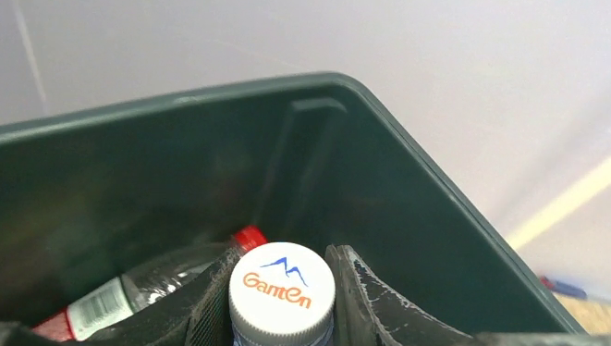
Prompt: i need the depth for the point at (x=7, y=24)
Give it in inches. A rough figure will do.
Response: around 17 inches

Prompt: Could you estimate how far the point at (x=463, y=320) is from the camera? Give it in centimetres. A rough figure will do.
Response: around 23 centimetres

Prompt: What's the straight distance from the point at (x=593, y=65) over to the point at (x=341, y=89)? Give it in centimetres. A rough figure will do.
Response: around 31 centimetres

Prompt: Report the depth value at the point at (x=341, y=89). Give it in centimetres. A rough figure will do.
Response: around 25 centimetres

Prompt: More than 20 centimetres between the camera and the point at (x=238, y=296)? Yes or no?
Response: no

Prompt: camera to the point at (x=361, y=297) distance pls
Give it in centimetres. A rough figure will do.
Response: around 9 centimetres

